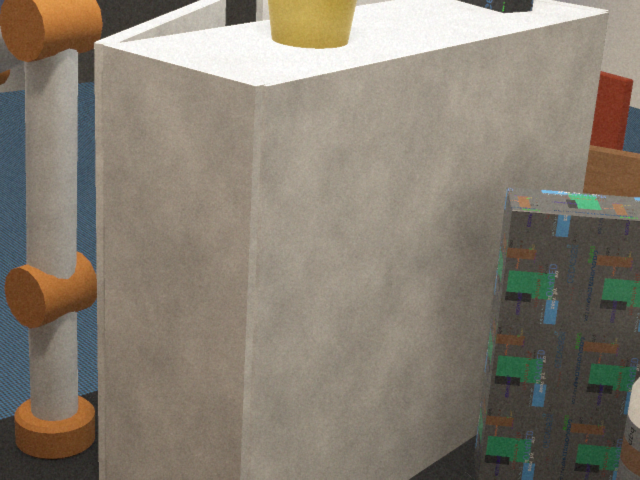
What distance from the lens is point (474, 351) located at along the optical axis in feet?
3.746

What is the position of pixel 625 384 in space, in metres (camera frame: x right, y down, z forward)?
(0.271, 0.128, 1.045)

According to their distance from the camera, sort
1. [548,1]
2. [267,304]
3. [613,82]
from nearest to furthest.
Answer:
[267,304], [548,1], [613,82]

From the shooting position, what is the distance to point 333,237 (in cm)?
90.8

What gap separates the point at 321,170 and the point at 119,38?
0.194m

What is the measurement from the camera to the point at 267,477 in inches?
36.56

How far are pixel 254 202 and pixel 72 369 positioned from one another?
1.178 feet

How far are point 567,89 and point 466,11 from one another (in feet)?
0.410

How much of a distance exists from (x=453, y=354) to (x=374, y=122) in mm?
296

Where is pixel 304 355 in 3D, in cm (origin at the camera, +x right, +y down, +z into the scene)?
(-1.2, 9.0, 92.1)

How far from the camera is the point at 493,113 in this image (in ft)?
3.424

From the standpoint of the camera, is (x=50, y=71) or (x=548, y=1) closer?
(x=50, y=71)

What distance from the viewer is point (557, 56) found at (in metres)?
1.106

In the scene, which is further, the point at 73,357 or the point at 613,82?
the point at 613,82

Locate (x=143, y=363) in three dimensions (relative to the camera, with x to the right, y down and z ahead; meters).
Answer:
(-0.143, 0.100, 0.950)

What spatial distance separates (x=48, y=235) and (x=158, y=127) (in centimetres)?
21.9

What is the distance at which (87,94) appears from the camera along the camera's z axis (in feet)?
18.916

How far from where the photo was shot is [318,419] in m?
0.962

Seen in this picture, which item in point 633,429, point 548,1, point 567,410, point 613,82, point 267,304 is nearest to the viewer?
point 267,304

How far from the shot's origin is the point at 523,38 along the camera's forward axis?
1048 mm

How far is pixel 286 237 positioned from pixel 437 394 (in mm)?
317

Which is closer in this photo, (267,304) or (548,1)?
(267,304)

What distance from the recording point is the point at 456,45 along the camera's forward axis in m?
0.967
